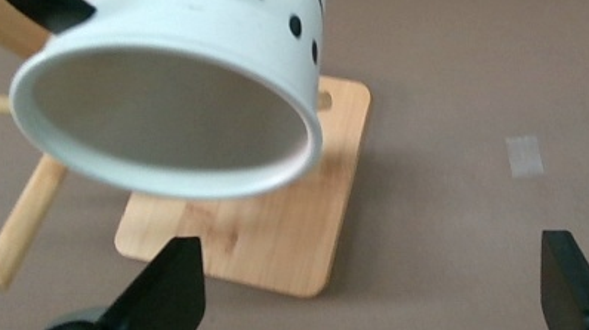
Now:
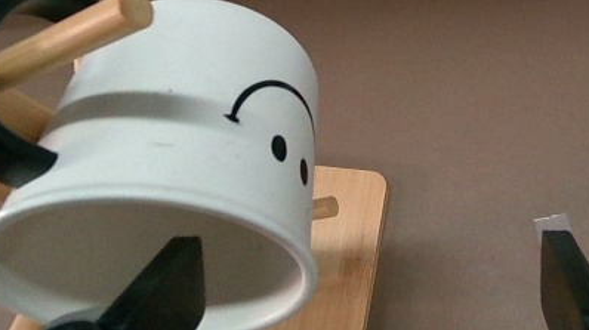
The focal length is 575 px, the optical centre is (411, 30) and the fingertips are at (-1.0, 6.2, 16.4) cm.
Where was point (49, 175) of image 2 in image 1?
[88, 24]
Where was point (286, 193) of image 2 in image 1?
[300, 64]
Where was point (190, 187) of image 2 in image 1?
[218, 45]
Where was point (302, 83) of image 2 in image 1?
out of view
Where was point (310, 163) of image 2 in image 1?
[319, 46]
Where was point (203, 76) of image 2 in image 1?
out of view
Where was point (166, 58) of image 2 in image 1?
out of view
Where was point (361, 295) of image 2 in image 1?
[339, 194]
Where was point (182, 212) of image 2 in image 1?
[210, 66]
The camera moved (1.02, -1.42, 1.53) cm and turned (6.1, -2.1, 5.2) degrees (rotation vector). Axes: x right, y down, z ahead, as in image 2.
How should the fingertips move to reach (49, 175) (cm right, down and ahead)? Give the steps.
Match in image 1: (88, 24)
Lens distortion: small
Without the rotation = (88, 24) rotated by (-6.1, 2.1, -5.2) degrees = (117, 113)
Shift in x = 117 - 49 = 68 px
Pixels from centre = 117 - 411 = -294 px
Depth = (focal length * move right - pixels from centre * move ahead) / shift = (575 * 1.02 - (-294) * 1.53) / 68 = (586.5 - (-449.82)) / 68 = 1036.32 / 68 = 15.2 cm
Right of the camera = (x - centre x) * depth / focal length = (49 - 411) * 15.2 / 575 = -9.6 cm
Down from the camera = (y - centre y) * depth / focal length = (175 - 30) * 15.2 / 575 = 3.8 cm
Offset = (right, down, depth) - fingertips = (-9.6, 3.8, 15.2) - (-1.0, 6.2, 16.4) = (-8.6, -2.4, -1.2) cm
Between the fingers? no
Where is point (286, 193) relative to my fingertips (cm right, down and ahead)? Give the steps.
Match in image 1: (300, 64)
Lens distortion: small
Without the rotation = (300, 64) rotated by (-6.1, 2.1, -5.2) degrees = (327, 135)
Shift in y = 135 - 193 = -58 px
Pixels from centre = 135 - 30 = 105 px
Depth = (focal length * move down - pixels from centre * move ahead) / shift = (575 * (-1.42) - 105 * 1.53) / (-58) = (-816.5 - 160.65) / (-58) = -977.15 / (-58) = 16.8 cm
Right of the camera = (x - centre x) * depth / focal length = (286 - 411) * 16.8 / 575 = -3.7 cm
Down from the camera = (y - centre y) * depth / focal length = (193 - 30) * 16.8 / 575 = 4.8 cm
Offset = (right, down, depth) - fingertips = (-3.7, 4.8, 16.8) - (-1.0, 6.2, 16.4) = (-2.7, -1.4, 0.4) cm
Between the fingers? maybe
